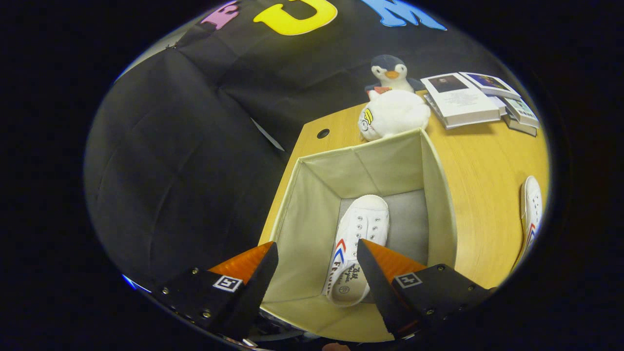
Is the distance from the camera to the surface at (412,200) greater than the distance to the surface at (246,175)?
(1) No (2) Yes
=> (1)
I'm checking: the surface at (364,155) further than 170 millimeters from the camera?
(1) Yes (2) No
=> (1)
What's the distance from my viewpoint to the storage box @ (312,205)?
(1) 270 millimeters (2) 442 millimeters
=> (1)
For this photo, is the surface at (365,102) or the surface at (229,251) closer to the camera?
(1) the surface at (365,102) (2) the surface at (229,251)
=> (1)
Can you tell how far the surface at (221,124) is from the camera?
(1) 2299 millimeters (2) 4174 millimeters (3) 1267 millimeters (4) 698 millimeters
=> (4)
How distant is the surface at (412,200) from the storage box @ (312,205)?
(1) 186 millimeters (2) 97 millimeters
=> (1)
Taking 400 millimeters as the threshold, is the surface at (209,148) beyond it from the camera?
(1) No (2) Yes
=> (2)
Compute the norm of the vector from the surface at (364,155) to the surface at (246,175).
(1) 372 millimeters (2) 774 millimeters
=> (2)
